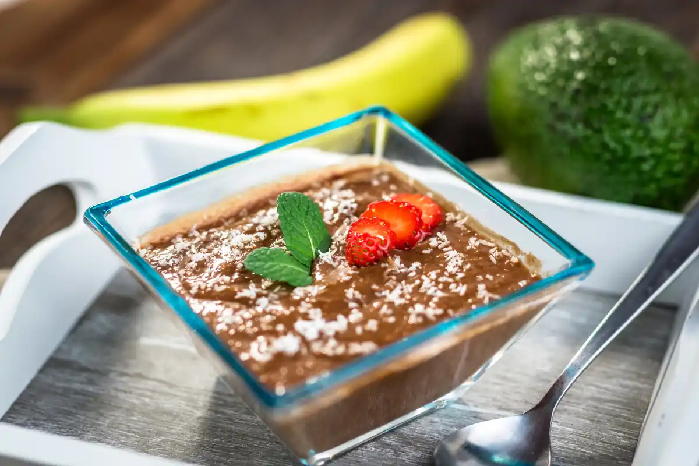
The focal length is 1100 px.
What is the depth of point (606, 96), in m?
0.44
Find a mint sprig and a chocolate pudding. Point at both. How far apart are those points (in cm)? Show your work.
Mint sprig: pixel (296, 241), depth ≈ 34.2 cm
Chocolate pudding: pixel (346, 300), depth ≈ 32.5 cm
Gap in the image plane ≈ 2.4 cm
Depth gap = 34.2 − 32.5 = 1.7 cm
Straight-line distance = √(gap in the image plane² + depth gap²) = √(2.4² + 1.7²) = 2.9 cm
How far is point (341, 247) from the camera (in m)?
0.35
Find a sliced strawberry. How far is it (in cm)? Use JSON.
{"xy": [399, 221], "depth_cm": 34.5}
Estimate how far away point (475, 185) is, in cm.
36.2
